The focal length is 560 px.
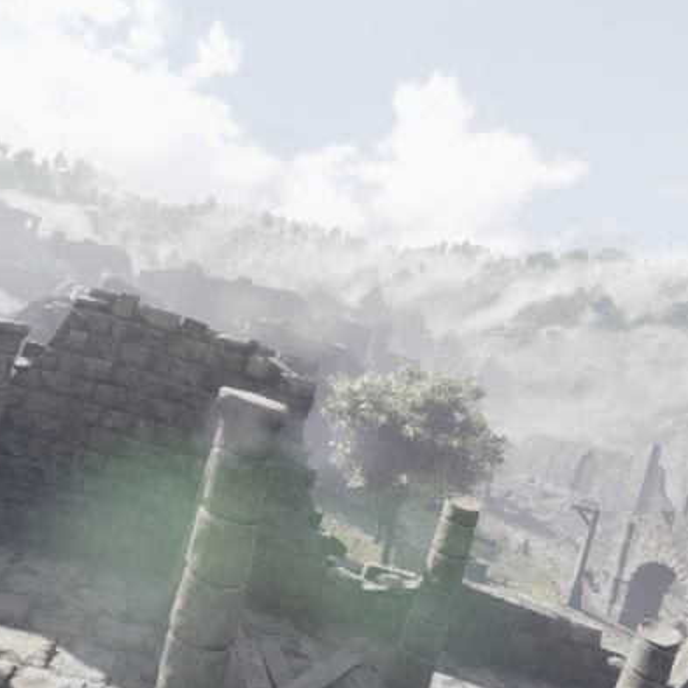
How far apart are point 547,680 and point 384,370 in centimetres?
4094

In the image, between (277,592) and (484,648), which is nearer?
(277,592)

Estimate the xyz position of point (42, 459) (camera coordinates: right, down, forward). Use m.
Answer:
(-5.49, 2.12, 9.53)

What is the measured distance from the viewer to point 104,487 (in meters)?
9.75

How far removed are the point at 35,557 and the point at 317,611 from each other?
5296mm

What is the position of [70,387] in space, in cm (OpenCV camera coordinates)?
(-502, 82, 971)

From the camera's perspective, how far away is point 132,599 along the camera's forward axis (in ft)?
28.6

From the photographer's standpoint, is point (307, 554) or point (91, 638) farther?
point (307, 554)

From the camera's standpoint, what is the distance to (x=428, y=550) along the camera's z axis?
2897cm

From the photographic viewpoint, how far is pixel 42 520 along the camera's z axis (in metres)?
9.48

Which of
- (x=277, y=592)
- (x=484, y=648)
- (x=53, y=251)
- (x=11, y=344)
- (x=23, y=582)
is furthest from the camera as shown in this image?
(x=53, y=251)

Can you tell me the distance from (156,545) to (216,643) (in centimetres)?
639

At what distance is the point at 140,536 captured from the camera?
32.3 ft

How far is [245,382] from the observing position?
10.4 metres

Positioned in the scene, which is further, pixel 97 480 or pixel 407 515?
pixel 407 515

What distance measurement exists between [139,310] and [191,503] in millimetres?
3725

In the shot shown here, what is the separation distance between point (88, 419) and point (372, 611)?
659 centimetres

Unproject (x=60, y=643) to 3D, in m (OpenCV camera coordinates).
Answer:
(-3.77, 3.99, 6.85)

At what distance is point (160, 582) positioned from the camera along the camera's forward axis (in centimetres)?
974

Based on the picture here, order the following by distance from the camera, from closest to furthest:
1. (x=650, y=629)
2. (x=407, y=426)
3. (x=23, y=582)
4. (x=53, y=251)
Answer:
(x=23, y=582)
(x=650, y=629)
(x=407, y=426)
(x=53, y=251)

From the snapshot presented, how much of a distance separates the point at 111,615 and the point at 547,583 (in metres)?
27.3

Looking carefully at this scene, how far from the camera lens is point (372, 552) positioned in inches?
954

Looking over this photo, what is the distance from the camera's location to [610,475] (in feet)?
168
